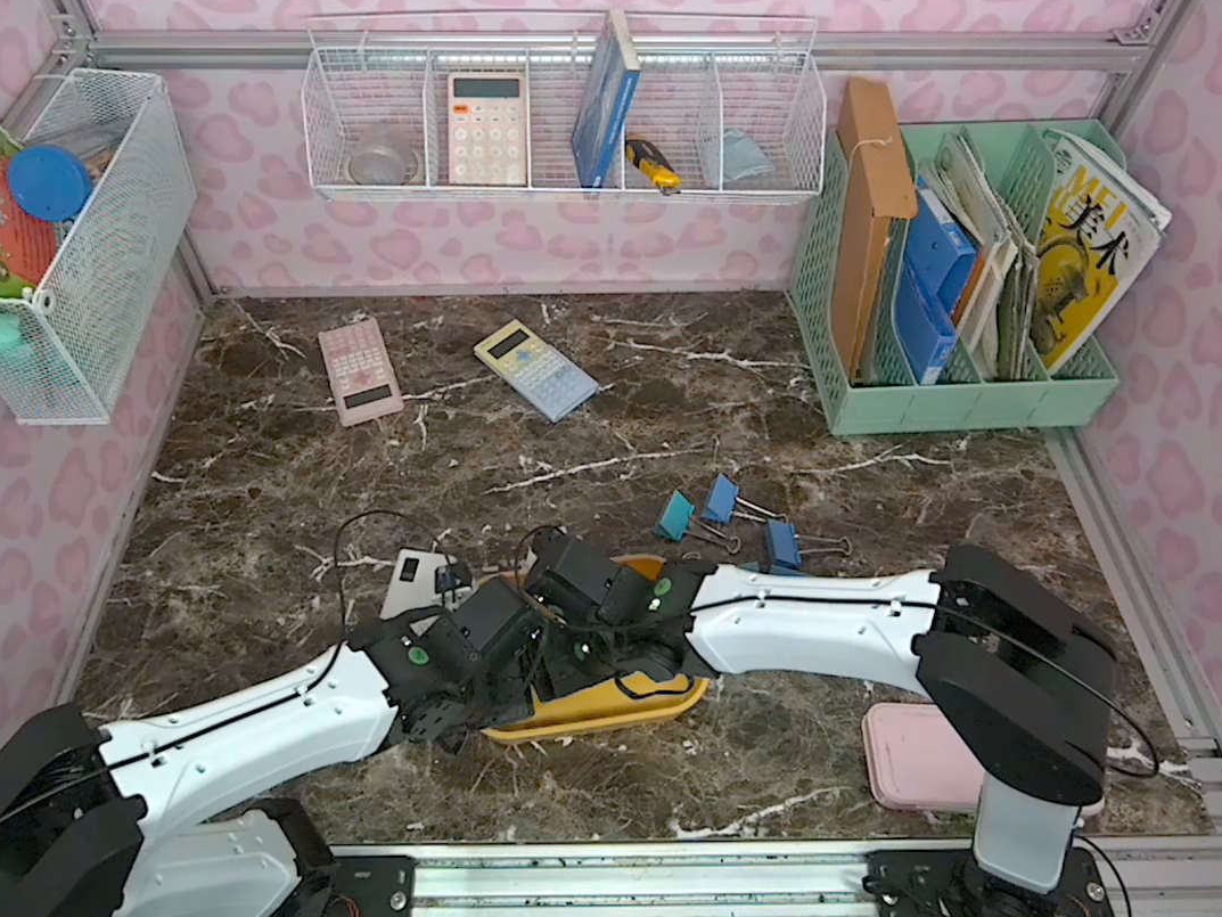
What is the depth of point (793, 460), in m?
1.047
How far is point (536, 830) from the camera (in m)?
0.791
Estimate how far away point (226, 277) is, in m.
1.261
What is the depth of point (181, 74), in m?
1.015
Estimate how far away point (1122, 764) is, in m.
0.822
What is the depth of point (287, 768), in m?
0.523
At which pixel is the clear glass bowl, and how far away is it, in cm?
(375, 168), 98.4 cm
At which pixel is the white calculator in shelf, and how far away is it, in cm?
(484, 113), 95.5 cm
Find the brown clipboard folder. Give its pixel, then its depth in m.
(878, 190), 0.851 m
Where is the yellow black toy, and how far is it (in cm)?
(642, 155), 97.5 cm
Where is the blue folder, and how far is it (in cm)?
(940, 256), 97.9 cm
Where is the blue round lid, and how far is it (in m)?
(51, 185), 0.764 m
